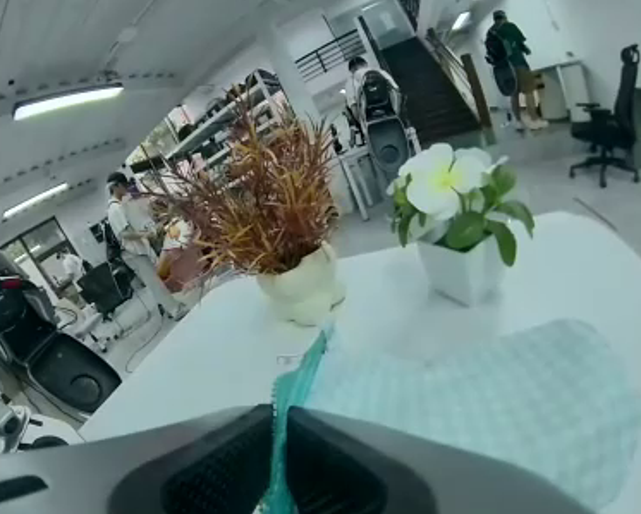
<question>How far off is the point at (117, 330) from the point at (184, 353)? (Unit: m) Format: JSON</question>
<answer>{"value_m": 3.797}</answer>
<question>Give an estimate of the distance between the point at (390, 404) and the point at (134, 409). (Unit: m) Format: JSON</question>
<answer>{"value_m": 0.337}</answer>
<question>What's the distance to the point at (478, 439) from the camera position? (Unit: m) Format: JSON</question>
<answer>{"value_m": 0.132}</answer>
